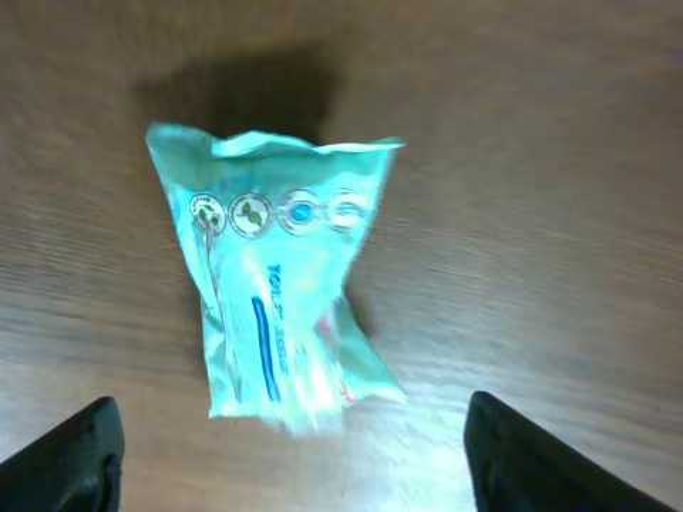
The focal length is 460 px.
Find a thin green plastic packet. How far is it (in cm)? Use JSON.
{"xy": [272, 196], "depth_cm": 14.3}
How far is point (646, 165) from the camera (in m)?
0.183
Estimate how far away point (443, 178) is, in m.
0.180
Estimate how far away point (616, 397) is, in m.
0.224
